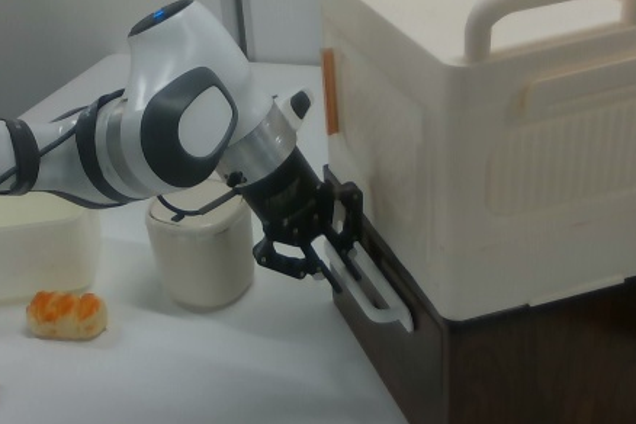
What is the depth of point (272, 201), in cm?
86.8
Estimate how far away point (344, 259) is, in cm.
94.1
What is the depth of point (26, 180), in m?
0.776
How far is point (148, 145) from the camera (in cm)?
73.6
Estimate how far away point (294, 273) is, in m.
0.937
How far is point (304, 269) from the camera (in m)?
0.937
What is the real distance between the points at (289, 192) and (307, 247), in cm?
8.0
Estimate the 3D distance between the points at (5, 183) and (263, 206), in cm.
25.8
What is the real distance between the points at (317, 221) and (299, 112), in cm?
11.2
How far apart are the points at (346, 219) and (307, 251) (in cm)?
5.9
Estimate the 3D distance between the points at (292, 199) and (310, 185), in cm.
2.5
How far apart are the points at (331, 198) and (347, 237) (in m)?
0.053
